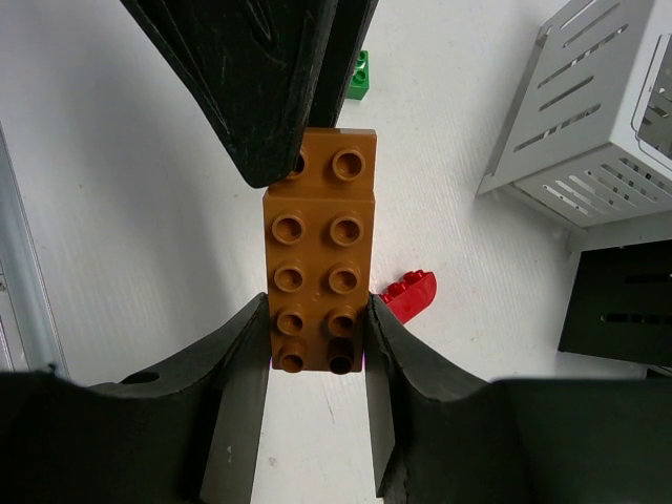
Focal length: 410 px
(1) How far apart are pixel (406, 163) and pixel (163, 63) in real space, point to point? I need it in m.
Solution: It comes to 0.199 m.
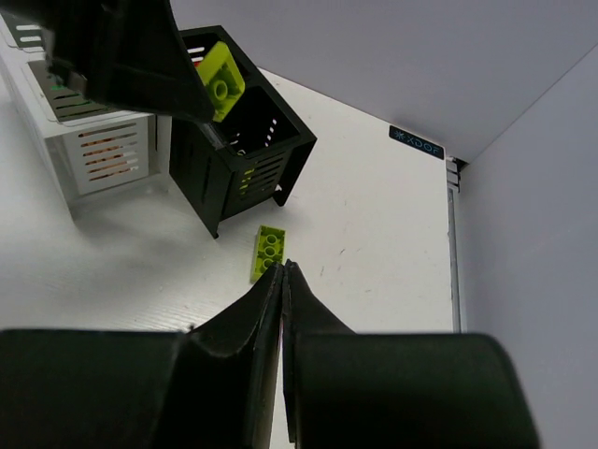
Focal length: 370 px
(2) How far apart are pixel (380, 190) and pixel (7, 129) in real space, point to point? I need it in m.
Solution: It comes to 0.485 m.
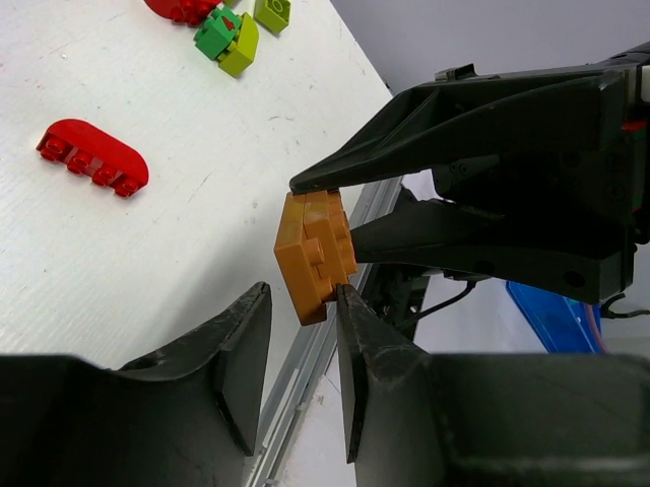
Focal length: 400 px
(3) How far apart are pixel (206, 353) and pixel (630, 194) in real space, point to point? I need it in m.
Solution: It comes to 0.142 m.
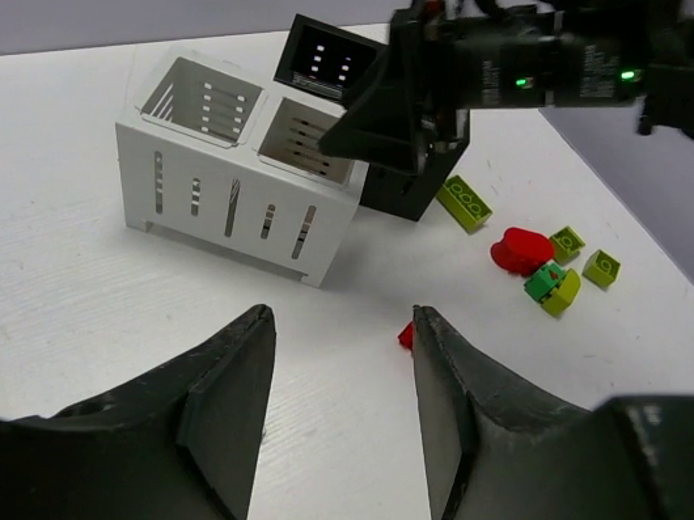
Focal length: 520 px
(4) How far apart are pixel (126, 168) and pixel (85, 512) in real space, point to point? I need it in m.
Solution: It comes to 0.399 m.
